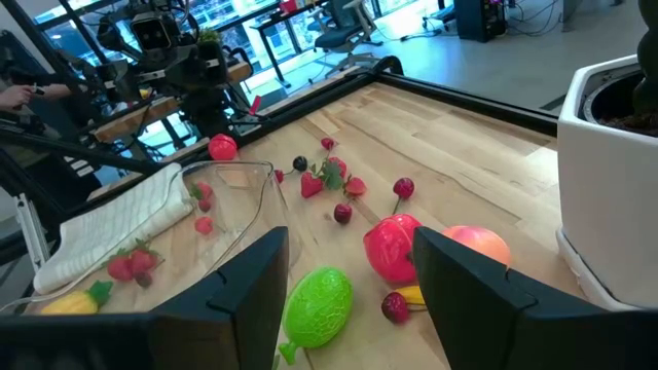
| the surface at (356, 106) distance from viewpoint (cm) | 69.2 |
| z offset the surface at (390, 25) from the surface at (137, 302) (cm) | 425.0 |
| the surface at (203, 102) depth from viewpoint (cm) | 65.2 |
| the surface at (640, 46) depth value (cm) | 17.8 |
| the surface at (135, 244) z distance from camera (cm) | 51.4 |
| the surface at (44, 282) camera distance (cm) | 49.0 |
